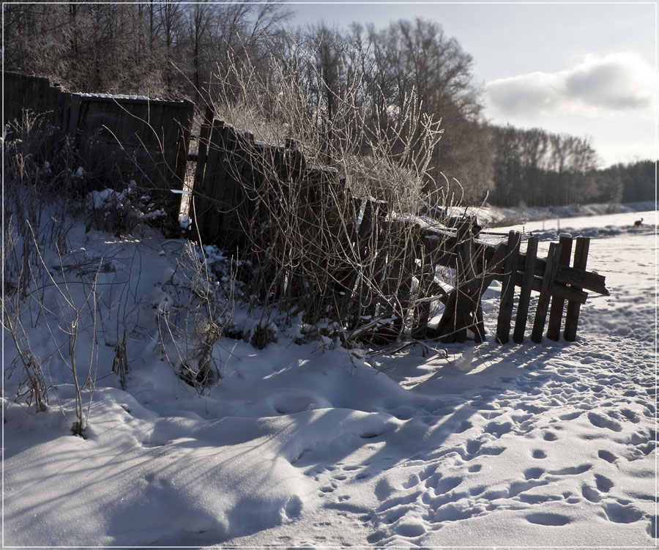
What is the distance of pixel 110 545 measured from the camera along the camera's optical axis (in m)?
2.39

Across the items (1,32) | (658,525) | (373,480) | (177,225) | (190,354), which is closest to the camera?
(658,525)

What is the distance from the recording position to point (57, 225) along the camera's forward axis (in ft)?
17.1

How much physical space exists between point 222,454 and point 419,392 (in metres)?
1.93

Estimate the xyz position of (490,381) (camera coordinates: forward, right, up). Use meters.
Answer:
(4.56, 1.44, -0.95)

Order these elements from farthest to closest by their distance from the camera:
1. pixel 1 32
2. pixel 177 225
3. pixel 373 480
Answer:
pixel 1 32, pixel 177 225, pixel 373 480

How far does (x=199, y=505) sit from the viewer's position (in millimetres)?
2611

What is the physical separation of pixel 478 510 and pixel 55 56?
1628 centimetres

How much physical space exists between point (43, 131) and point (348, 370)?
5.18m

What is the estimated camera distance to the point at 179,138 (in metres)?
6.14

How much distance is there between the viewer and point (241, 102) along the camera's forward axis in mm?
4883

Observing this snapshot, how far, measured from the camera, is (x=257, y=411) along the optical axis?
3.68 metres

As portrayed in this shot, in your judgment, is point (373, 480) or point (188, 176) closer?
point (373, 480)

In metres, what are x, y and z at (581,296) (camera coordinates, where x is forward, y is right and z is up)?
(5.51, 2.72, -0.23)

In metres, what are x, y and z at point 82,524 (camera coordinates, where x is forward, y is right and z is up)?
(2.44, -1.18, -1.19)

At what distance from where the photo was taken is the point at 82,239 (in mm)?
5262

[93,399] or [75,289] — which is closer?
[93,399]

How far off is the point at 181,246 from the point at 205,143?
1.22m

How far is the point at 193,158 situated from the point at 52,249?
1951mm

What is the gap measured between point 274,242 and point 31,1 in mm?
15183

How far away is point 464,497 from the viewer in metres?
2.75

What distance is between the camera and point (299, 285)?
5.05 meters

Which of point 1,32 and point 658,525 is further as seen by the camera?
point 1,32
